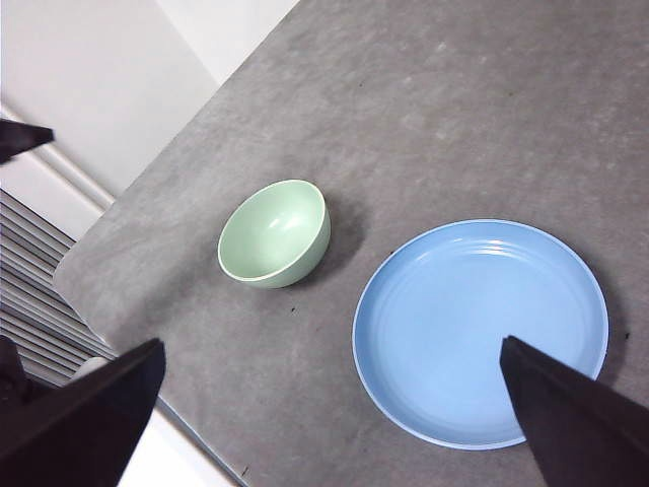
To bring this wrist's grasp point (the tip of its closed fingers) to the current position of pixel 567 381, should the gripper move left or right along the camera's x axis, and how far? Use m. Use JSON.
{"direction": "right", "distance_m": 0.047}

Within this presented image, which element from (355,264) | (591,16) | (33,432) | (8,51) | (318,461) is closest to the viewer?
(33,432)

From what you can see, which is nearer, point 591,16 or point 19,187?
point 591,16

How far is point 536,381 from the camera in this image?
10.3 cm

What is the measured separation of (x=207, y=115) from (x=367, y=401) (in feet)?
2.071

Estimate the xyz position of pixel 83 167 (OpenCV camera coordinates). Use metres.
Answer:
(-0.731, -0.218, 1.350)

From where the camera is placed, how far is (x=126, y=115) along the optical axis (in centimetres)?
134.3

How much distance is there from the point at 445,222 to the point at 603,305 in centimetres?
17.0

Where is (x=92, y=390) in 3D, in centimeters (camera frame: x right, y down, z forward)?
(-4.8, 3.0, 9.3)

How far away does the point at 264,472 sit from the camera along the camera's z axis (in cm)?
39.7

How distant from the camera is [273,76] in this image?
812mm

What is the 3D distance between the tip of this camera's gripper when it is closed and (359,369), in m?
0.275

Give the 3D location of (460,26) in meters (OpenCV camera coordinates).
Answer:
(0.181, -0.305, 0.650)

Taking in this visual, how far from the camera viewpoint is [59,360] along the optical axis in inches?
62.62

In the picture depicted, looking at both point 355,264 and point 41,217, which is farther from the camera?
point 41,217

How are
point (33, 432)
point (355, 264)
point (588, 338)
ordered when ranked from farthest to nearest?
point (355, 264)
point (588, 338)
point (33, 432)

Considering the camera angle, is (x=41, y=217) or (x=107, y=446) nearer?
(x=107, y=446)

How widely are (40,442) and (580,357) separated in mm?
348

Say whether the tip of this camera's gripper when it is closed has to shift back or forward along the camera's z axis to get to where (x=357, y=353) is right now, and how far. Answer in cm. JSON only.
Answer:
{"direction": "forward", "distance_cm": 27.4}

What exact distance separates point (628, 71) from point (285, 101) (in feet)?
1.541

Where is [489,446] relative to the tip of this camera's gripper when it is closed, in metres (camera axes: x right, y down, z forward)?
(0.106, 0.111, 0.192)

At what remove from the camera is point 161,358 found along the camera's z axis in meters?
0.125

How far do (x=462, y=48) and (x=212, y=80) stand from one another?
101.1 centimetres

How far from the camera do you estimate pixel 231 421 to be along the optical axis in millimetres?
439

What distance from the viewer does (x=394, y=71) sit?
0.657 meters

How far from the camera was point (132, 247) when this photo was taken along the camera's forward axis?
68.8 cm

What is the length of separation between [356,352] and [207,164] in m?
0.459
